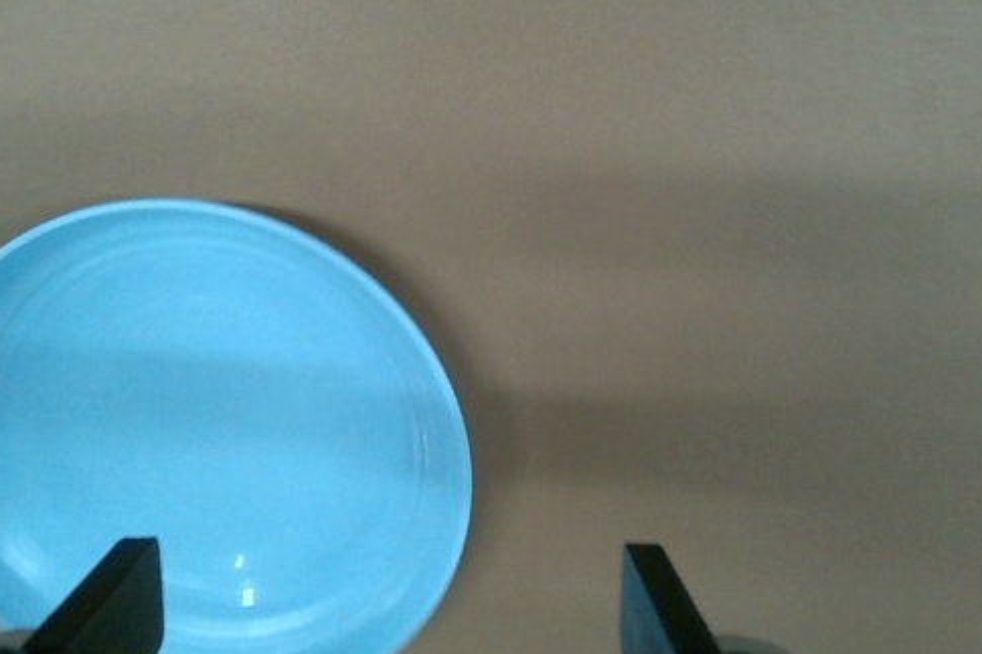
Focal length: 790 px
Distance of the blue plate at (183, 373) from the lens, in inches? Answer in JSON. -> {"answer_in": 11.1}
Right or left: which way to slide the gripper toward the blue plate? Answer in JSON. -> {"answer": "left"}
